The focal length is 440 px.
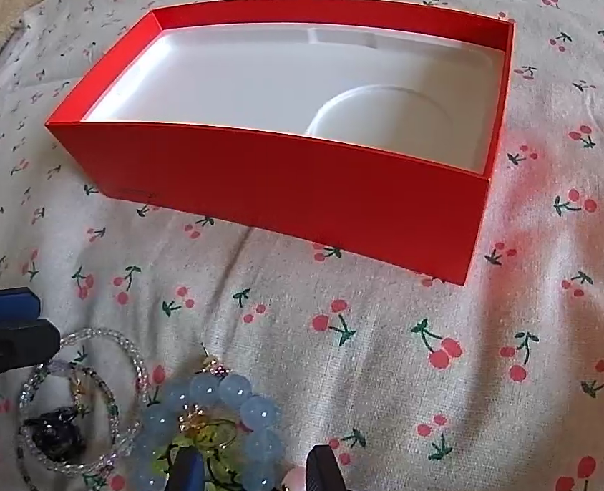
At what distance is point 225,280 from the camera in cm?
16.8

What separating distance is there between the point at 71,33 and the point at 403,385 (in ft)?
1.420

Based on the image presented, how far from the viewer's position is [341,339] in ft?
0.478

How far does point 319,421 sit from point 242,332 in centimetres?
4.3

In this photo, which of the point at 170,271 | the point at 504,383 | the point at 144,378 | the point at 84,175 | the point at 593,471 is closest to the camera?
the point at 593,471

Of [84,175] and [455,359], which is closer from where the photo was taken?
[455,359]

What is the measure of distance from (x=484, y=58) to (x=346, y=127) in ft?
0.215

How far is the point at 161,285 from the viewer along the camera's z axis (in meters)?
0.172

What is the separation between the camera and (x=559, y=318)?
13.1 cm

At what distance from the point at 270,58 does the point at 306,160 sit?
0.084 m

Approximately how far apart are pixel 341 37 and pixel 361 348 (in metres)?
0.131

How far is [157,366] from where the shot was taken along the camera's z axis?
15.6cm

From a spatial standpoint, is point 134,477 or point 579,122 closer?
point 134,477

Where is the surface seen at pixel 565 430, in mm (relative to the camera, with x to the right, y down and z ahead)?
(82, 50, 108)

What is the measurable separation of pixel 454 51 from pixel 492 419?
0.447 ft

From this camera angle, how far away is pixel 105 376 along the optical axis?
6.27 inches

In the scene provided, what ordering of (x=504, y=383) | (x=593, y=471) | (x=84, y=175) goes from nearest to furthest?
(x=593, y=471) < (x=504, y=383) < (x=84, y=175)

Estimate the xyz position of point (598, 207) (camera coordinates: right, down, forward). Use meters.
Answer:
(0.120, -0.022, 0.151)

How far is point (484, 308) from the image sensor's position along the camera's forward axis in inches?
5.58

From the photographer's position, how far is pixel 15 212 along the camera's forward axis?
0.222 metres

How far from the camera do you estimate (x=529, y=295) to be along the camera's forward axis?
139 mm

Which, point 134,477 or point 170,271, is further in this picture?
point 170,271

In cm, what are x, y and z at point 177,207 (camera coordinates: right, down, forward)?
(-5.6, -1.9, 19.4)
